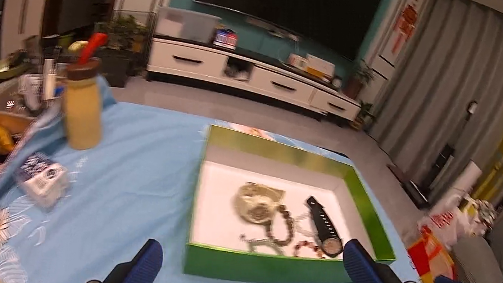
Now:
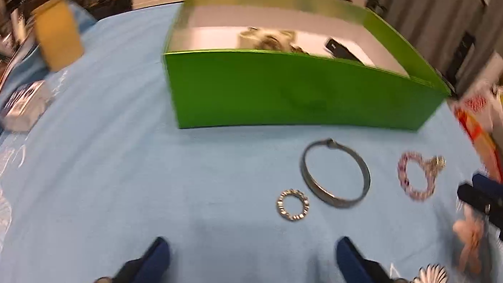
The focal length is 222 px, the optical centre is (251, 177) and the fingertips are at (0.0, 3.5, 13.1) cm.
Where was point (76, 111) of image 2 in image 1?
[94, 219]
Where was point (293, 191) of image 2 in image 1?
out of view
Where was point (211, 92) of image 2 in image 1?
[213, 264]
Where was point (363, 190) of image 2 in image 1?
out of view
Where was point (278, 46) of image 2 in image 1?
[266, 213]
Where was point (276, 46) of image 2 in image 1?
[265, 212]
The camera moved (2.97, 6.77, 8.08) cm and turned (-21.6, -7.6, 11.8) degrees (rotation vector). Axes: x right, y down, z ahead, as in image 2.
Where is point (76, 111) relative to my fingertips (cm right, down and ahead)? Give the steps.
Same point in image 1: (94, 219)
Lens distortion: too large to triangulate
Depth ≈ 17.2 cm
Right of the camera ≈ -18.6 cm
Down from the camera ≈ -6.9 cm
Offset = (right, down, depth) - fingertips = (-18.6, -6.9, 17.2) - (0.0, 3.5, 13.1) = (-18.6, -10.4, 4.1) cm
Would the fingertips close on that exact spot? no
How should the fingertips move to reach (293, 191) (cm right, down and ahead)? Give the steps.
Same point in image 1: out of view, so can't triangulate
Depth ≈ 15.5 cm
Right of the camera = (x - centre x) × depth / focal length = (293 - 251) × 15.5 / 222 = 2.9 cm
Down from the camera = (y - centre y) × depth / focal length = (191 - 177) × 15.5 / 222 = 1.0 cm
Offset = (right, down, depth) - fingertips = (2.9, 1.0, 15.5) - (0.0, 3.5, 13.1) = (2.9, -2.5, 2.4) cm
Would the fingertips close on that exact spot? no
